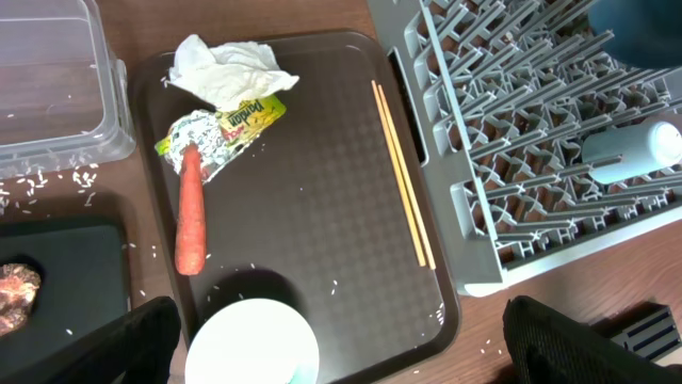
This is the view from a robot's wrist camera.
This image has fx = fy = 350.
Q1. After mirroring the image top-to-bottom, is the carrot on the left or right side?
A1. left

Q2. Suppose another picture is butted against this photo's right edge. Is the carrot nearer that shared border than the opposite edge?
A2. no

